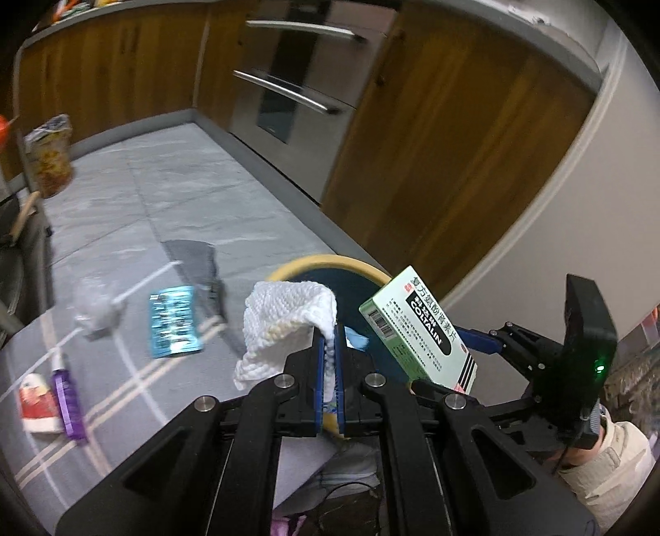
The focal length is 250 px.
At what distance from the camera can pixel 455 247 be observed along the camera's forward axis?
504mm

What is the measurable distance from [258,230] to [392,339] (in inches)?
26.32

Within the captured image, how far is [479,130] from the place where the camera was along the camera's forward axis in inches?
14.08

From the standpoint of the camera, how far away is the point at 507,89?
276 mm

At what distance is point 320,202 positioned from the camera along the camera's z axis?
0.738 metres

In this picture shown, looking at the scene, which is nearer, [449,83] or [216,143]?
[449,83]

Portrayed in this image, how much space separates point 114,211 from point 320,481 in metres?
0.983

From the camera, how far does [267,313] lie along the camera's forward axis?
14.4cm

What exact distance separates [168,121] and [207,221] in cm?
88.3

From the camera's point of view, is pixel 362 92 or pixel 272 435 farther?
pixel 362 92

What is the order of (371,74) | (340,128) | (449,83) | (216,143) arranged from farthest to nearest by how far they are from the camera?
(216,143)
(340,128)
(371,74)
(449,83)

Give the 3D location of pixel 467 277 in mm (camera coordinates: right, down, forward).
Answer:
(262, 12, 423)

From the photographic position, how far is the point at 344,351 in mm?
99

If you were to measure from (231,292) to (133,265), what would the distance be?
306mm

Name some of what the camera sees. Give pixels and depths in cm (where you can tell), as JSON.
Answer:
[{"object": "clear crumpled wrapper", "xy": [95, 305]}, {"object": "round bin", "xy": [314, 264], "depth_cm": 38.8}, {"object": "red-and-white pack", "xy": [37, 408]}, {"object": "blue blister pack", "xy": [175, 322], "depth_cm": 28.4}, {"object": "oven", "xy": [297, 91], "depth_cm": 59.9}, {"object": "snack cup", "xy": [50, 157]}]

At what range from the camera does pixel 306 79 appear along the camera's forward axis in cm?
55.8

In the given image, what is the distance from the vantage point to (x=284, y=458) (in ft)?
0.754

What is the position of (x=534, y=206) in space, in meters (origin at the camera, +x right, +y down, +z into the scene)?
(0.309, -0.096, 0.275)
